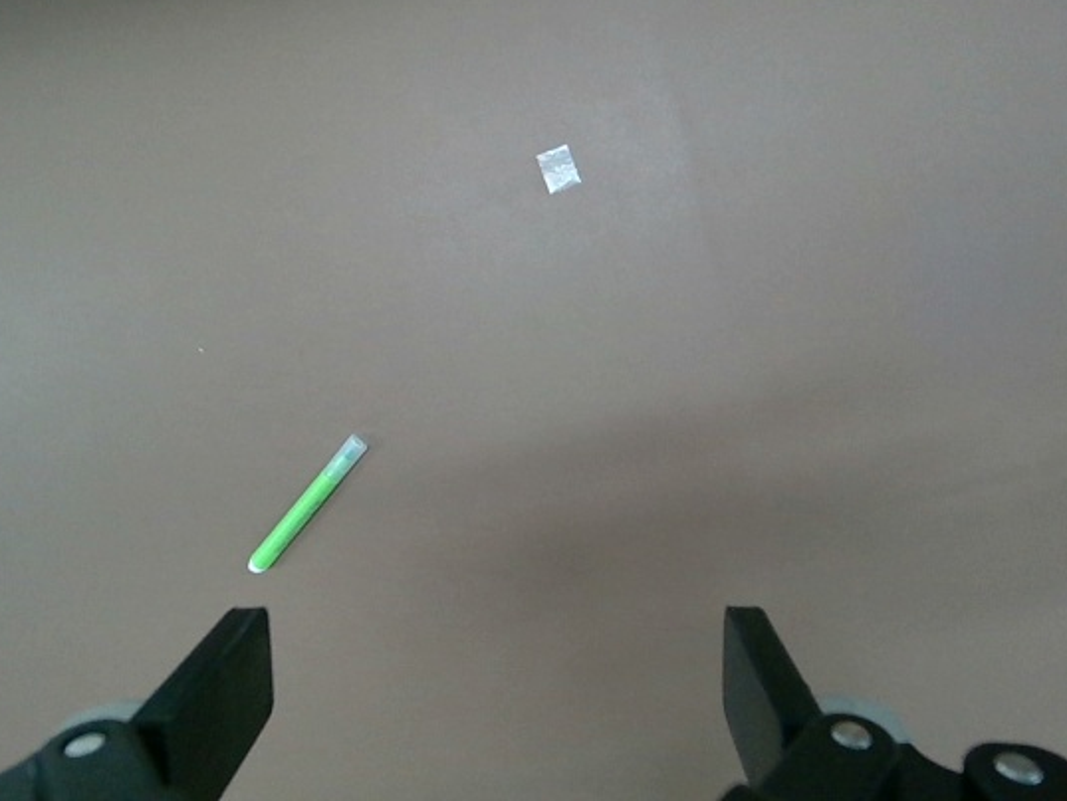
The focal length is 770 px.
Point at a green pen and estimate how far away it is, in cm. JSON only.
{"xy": [310, 504], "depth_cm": 58.1}
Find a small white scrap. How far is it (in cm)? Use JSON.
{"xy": [558, 169], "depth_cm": 55.3}
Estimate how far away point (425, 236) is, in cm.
56.5
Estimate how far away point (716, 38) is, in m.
0.54
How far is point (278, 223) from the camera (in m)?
0.57
